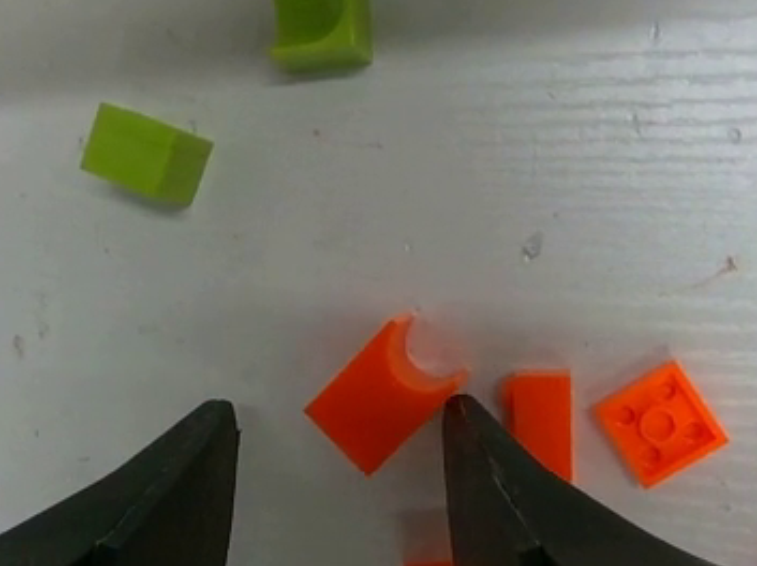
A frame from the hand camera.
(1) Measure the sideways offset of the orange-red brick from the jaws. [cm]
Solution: 0.8 cm to the right
